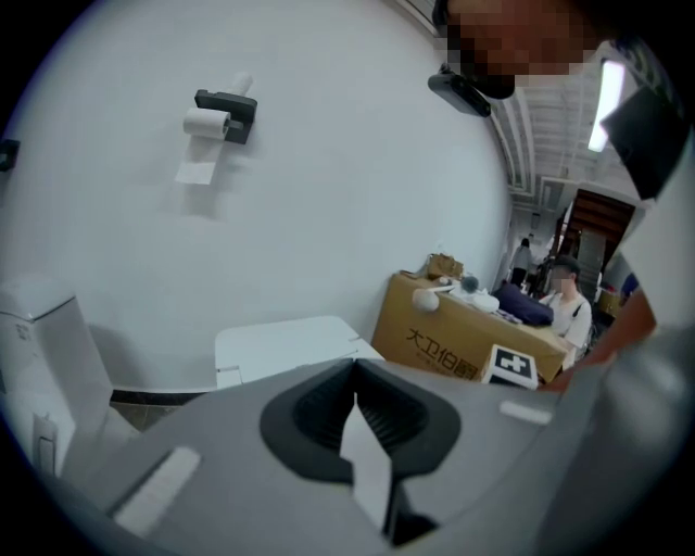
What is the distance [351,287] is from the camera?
2.480 ft

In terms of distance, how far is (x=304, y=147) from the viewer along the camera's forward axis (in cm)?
45.5

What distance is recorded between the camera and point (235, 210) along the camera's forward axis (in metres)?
0.41

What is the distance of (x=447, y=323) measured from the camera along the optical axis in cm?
58.9

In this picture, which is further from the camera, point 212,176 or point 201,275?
point 201,275

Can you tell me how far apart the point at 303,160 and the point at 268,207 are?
7.98 inches

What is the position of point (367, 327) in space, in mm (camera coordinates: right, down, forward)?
(96, 292, 913)

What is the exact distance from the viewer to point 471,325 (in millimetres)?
511

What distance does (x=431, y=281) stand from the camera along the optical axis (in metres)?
0.91

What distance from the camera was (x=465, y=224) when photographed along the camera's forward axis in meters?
1.27

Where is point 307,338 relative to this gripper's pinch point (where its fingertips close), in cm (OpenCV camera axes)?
(-13.3, 12.5, 33.7)

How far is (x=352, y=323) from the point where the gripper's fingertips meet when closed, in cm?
75.0

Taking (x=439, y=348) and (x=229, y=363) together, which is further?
(x=439, y=348)

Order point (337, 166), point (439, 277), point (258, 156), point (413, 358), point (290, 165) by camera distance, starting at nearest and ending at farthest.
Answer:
point (258, 156)
point (290, 165)
point (337, 166)
point (413, 358)
point (439, 277)

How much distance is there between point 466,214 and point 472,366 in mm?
1310

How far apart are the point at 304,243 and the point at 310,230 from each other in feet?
0.17

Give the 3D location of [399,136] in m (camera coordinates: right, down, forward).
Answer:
(0.236, -0.692, 0.634)

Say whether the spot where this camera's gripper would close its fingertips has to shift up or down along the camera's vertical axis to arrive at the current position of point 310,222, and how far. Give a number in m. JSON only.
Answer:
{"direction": "up", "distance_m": 0.252}

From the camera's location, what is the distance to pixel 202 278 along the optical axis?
1.350 feet

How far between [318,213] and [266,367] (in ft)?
1.67

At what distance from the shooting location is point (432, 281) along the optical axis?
3.006 ft

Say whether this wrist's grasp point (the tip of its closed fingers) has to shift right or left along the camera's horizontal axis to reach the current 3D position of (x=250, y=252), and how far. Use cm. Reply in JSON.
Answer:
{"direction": "left", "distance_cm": 33.6}

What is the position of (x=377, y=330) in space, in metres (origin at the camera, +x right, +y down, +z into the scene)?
(0.158, 0.322, 0.939)

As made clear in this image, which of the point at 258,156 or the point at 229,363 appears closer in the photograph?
the point at 229,363

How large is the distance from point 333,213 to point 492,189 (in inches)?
91.99

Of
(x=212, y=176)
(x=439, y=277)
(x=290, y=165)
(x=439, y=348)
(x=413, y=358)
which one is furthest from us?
(x=439, y=277)

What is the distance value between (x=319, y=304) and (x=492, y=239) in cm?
272.1
